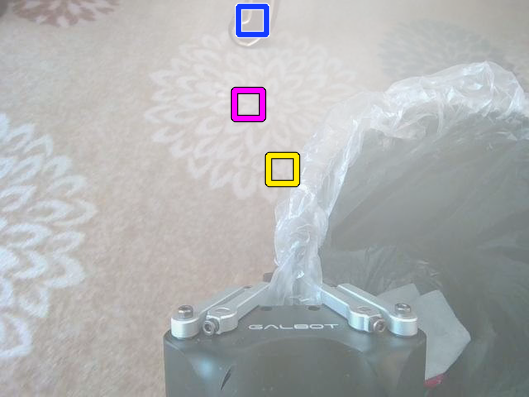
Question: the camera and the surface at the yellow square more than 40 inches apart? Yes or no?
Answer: no

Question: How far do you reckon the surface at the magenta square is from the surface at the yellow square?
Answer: approx. 6.2 inches

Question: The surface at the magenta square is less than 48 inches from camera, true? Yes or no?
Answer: yes

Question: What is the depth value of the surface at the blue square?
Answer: approx. 25.8 inches

